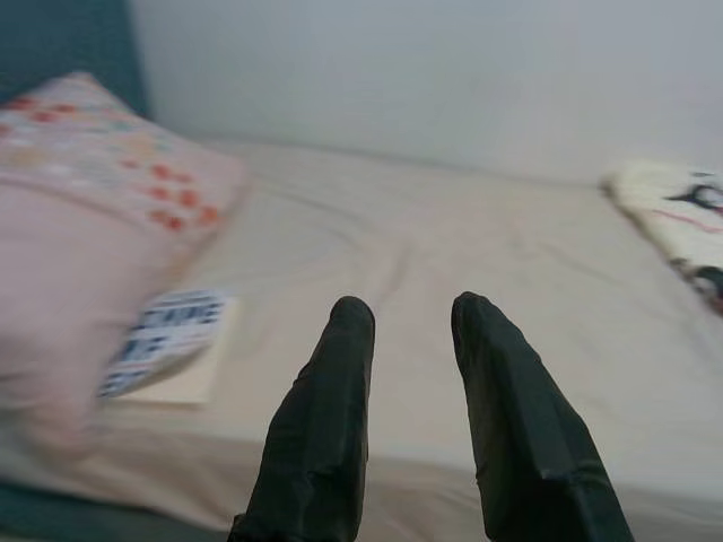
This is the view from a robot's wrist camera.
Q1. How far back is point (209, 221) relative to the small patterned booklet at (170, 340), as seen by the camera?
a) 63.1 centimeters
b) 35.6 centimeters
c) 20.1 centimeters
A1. c

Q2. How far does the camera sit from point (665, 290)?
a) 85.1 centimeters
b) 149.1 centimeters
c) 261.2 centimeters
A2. a

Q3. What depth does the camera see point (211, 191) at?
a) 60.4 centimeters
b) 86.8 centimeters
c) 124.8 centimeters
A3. b

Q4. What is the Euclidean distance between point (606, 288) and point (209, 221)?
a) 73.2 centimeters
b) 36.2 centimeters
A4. a

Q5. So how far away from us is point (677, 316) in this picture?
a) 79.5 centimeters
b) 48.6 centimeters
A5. a

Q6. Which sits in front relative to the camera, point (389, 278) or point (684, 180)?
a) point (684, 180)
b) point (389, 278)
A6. b

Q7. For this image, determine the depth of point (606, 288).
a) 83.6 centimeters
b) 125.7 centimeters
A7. a

